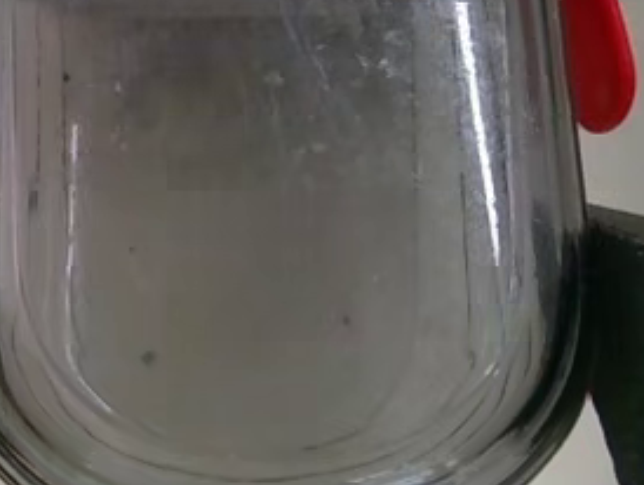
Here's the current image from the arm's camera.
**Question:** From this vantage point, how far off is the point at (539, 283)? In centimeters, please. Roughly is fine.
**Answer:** Roughly 9 cm.

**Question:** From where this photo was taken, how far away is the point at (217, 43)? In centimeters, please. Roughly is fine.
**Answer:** 9 cm or so.

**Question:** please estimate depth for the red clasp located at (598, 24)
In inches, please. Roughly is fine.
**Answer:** About 4 in.

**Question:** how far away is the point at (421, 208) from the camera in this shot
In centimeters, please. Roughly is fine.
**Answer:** Maybe 9 cm.

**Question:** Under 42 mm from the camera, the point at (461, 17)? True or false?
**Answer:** False

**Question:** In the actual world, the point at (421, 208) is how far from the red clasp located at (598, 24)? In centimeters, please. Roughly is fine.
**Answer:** Best guess: 3 cm.

